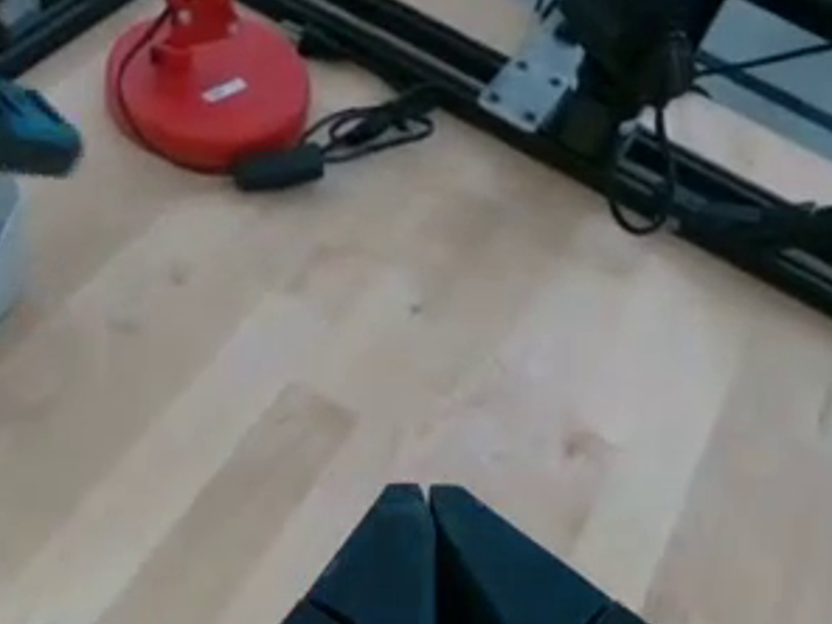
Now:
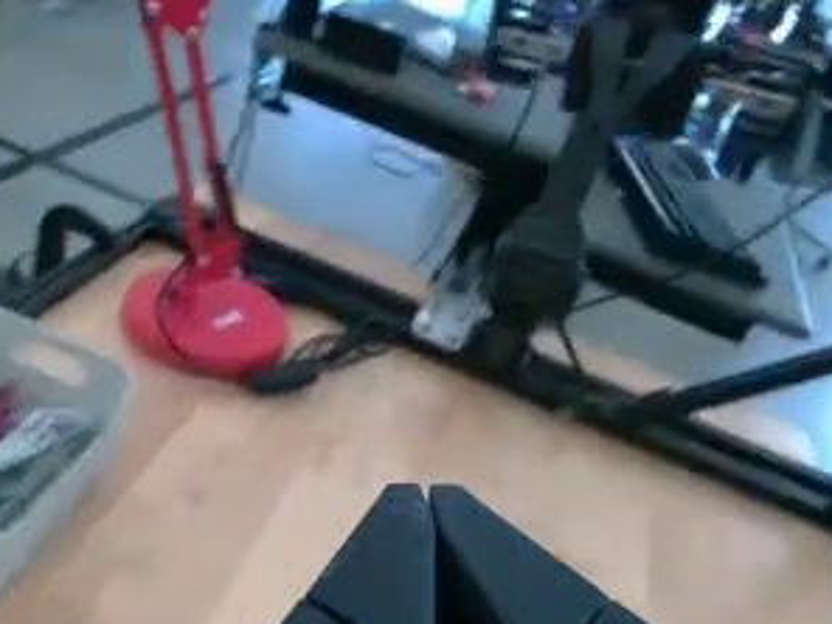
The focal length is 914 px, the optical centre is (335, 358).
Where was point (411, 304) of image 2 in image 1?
[493, 60]
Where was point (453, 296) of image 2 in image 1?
[552, 49]
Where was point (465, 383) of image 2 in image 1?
[535, 179]
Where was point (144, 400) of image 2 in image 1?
[98, 197]
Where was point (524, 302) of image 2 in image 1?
[616, 80]
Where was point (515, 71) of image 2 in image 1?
out of view
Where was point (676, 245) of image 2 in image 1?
out of view
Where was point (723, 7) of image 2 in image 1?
out of view
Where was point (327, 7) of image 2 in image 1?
out of view
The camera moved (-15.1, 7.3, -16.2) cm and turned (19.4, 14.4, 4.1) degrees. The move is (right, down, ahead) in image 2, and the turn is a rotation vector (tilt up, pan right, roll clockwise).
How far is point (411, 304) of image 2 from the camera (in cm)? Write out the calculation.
Same point in image 1: (493, 60)
Lens distortion: small
Without the rotation = (493, 60) rotated by (-19.4, -14.4, -4.1) degrees = (248, 380)
Parallax in x = 248 - 411 = -163 px
Pixels from centre = 248 - 335 = -87 px
Depth = (focal length * move right - pixels from centre * move ahead) / parallax = (914 * (-15.1) - (-87) * (-16.2)) / (-163) = (-13801.4 - 1409.4) / (-163) = -15210.8 / (-163) = 93.3 cm
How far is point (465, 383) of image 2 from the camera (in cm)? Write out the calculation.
Same point in image 1: (535, 179)
Lens distortion: small
Without the rotation = (535, 179) rotated by (-19.4, -14.4, -4.1) degrees = (298, 488)
Parallax in x = 298 - 465 = -167 px
Pixels from centre = 298 - 335 = -37 px
Depth = (focal length * move right - pixels from centre * move ahead) / parallax = (914 * (-15.1) - (-37) * (-16.2)) / (-167) = (-13801.4 - 599.4) / (-167) = -14400.8 / (-167) = 86.2 cm
